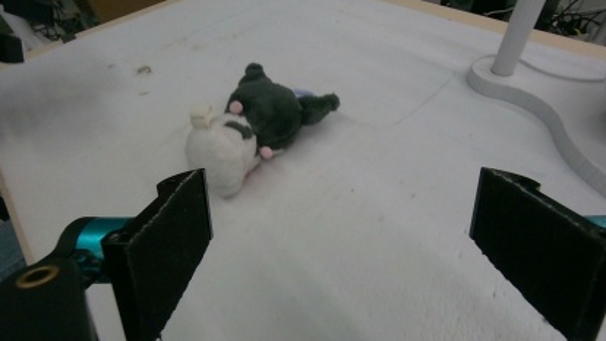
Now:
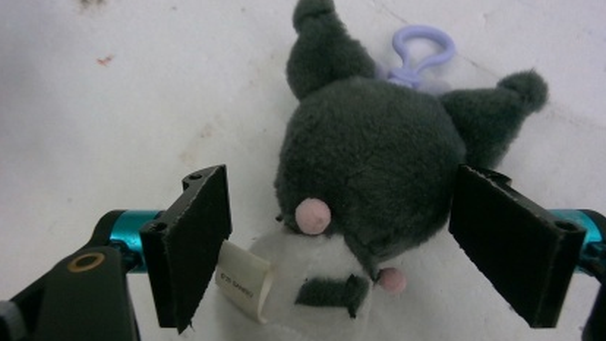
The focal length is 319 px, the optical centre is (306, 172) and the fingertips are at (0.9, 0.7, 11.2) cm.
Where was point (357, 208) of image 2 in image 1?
[253, 108]
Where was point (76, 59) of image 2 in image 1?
[125, 93]
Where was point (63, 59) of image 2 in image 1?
[117, 92]
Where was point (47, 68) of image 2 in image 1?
[105, 95]
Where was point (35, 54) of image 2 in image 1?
[100, 90]
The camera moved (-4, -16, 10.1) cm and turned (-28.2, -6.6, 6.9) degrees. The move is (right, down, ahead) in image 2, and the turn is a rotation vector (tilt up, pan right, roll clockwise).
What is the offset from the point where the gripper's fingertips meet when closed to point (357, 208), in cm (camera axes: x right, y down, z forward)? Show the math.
Match in image 1: (253, 108)
Lens distortion: small
Corrected for the turn = (253, 108) rotated by (28.2, 6.6, -6.9) degrees = (262, -81)
Disparity in y = -81 − 208 = -289 px
Pixels from centre = -81 − 172 = -253 px
Depth = (focal length × move down − pixels from centre × move ahead) / disparity = (319 × (-16) − (-253) × 10.1) / (-289) = (-5104 − (-2555.3)) / (-289) = -2548.7 / (-289) = 8.8 cm
Right of the camera = (x − centre x) × depth / focal length = (357 − 306) × 8.8 / 319 = 1.4 cm
Down from the camera = (y − centre y) × depth / focal length = (208 − 172) × 8.8 / 319 = 1.0 cm
Offset = (right, down, depth) − fingertips = (1.4, 1.0, 8.8) − (0.9, 0.7, 11.2) = (0.5, 0.3, -2.4) cm
Between the fingers? yes
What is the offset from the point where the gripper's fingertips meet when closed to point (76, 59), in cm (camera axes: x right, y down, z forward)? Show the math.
Match in image 1: (125, 93)
Lens distortion: small
Corrected for the turn = (125, 93) rotated by (28.2, 6.6, -6.9) degrees = (111, -73)
Disparity in y = -73 − 59 = -132 px
Pixels from centre = -73 − 172 = -245 px
Depth = (focal length × move down − pixels from centre × move ahead) / disparity = (319 × (-16) − (-245) × 10.1) / (-132) = (-5104 − (-2474.5)) / (-132) = -2629.5 / (-132) = 19.9 cm
Right of the camera ≈ -14.5 cm
Down from the camera ≈ -7.1 cm
Offset = (right, down, depth) − fingertips = (-14.5, -7.1, 19.9) − (0.9, 0.7, 11.2) = (-15.4, -7.8, 8.7) cm
Between the fingers? no
